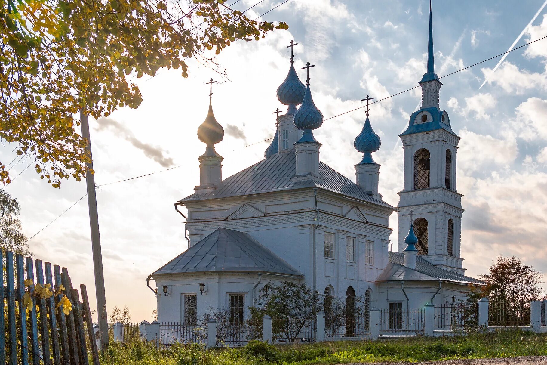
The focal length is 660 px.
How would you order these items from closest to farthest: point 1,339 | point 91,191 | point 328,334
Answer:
point 1,339 < point 91,191 < point 328,334

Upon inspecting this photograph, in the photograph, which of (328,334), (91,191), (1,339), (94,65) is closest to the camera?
(1,339)

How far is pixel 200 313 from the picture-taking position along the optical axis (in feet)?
83.0

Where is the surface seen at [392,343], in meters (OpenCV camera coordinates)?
(3.78, 5.10, 20.79)

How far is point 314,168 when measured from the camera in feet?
95.0

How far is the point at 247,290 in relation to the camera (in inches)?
1002

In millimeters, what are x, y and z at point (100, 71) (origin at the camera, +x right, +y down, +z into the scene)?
(-2228, -1438, 8715)

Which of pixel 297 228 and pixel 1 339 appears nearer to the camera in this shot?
pixel 1 339

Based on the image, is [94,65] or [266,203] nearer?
[94,65]

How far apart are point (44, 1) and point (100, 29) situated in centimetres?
78

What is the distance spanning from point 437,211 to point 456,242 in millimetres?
2937

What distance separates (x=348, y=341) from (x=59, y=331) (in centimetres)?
1480

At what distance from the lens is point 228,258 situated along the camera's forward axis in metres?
25.9

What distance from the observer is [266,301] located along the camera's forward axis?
83.8ft

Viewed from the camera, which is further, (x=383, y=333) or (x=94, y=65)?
(x=383, y=333)

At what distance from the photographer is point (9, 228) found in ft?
120

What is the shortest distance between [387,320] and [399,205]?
13589mm

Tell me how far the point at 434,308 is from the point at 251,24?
69.4ft

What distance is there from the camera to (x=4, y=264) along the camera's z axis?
303 inches

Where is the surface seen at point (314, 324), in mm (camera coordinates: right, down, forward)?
(1610, 5510, 25524)

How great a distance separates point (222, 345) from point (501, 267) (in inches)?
570

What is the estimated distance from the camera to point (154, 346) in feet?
57.3

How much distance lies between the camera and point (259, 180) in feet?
98.7
